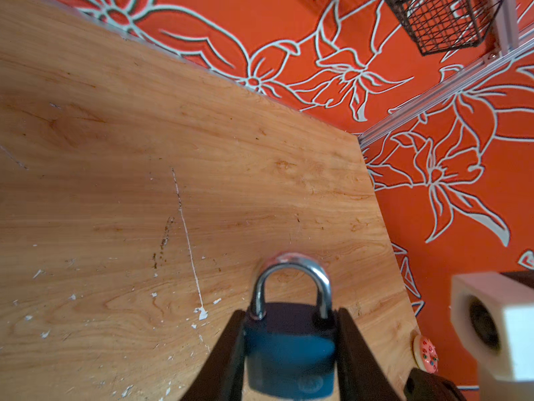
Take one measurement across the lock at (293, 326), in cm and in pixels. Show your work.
True size ~ 3.5 cm
Edge pixels: (244, 326), (336, 326)
Apparent size = 336 - 244 = 92 px
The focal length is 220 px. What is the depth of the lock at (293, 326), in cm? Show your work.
Depth = focal length * true size / apparent size = 220 * 3.5 / 92 = 8.4 cm
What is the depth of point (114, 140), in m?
0.265
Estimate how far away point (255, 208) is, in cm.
36.7
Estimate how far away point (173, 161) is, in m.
0.303
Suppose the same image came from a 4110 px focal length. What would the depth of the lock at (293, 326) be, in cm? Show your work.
Depth = focal length * true size / apparent size = 4110 * 3.5 / 92 = 156.4 cm
